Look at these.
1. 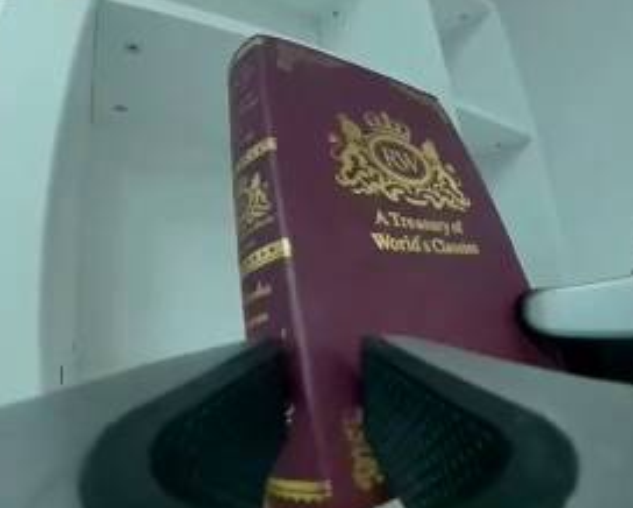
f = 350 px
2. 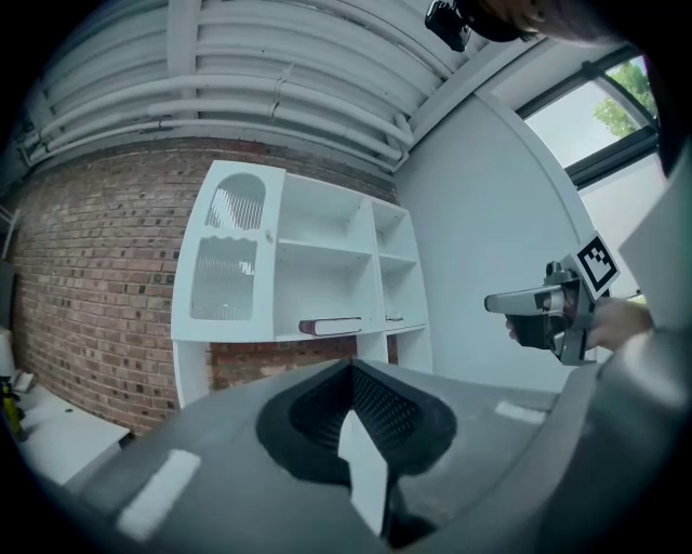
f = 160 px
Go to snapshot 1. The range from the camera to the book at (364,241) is 145 mm.
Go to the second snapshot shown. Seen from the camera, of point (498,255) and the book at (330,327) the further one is point (498,255).
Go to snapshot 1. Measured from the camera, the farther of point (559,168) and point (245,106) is point (559,168).
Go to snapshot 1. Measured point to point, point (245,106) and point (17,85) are 143 mm apart.
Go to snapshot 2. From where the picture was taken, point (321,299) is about 779 mm away.
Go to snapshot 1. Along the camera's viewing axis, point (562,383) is 76 mm out.
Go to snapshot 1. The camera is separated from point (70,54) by 166 mm.
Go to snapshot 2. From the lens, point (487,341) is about 723 mm away.
